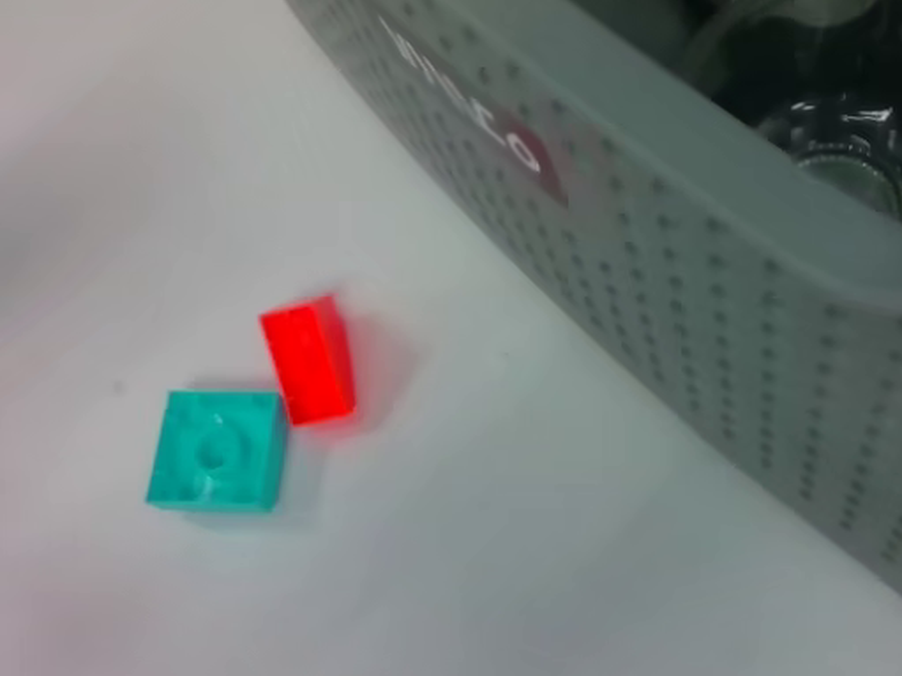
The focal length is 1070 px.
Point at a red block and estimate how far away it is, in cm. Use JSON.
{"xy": [308, 341], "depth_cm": 27.8}
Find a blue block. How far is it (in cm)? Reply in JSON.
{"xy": [221, 447], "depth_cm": 28.1}
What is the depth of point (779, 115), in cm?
28.3
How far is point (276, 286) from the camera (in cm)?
30.9
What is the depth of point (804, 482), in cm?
20.5
